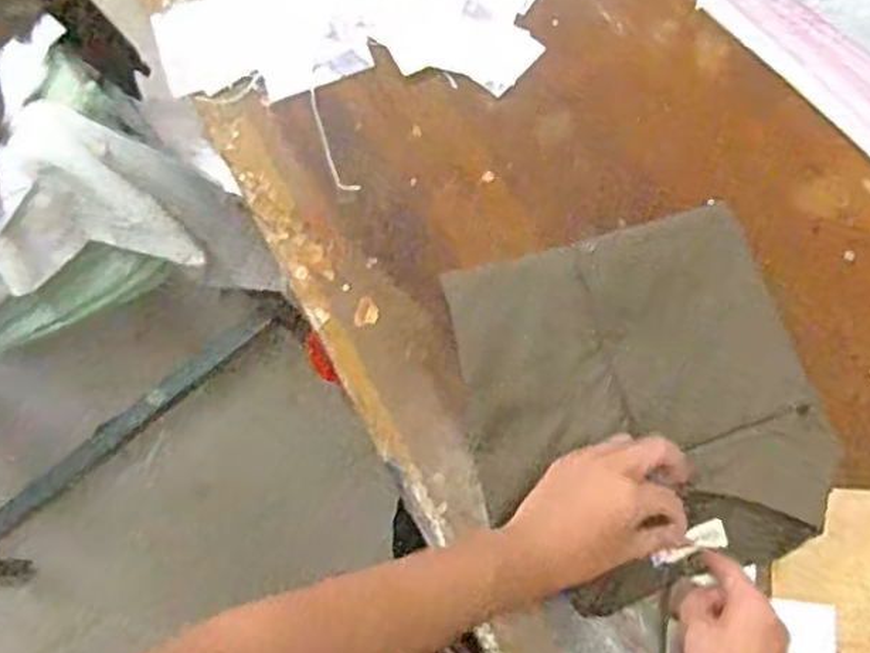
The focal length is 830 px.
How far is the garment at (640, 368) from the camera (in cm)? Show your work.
Edge pixels: (668, 217), (762, 566)
Actual size: about 27.6 cm
Size in the image = sqrt((762 - 668)^2 + (566 - 217)^2) = 361 px
Distance = focal length * actual size / size in the image = 830 * 27.6 / 361 = 63.5 cm
